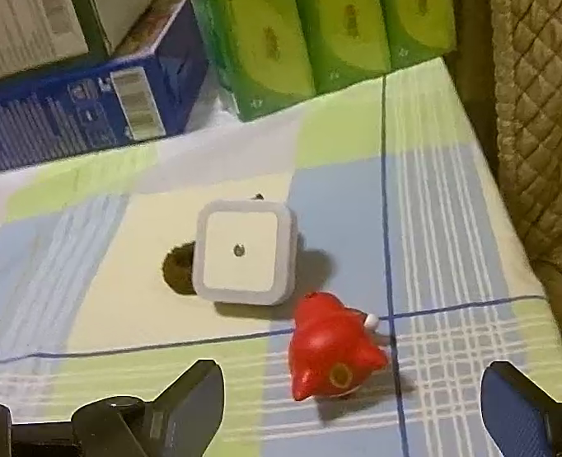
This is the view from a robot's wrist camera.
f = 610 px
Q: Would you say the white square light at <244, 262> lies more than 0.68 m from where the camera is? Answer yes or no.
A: No
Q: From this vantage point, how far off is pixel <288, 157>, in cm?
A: 52.6
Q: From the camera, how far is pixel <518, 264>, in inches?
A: 14.7
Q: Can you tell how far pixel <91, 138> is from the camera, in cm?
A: 60.8
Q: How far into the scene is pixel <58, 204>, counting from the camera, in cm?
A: 55.4
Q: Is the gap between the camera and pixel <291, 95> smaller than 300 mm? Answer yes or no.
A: No
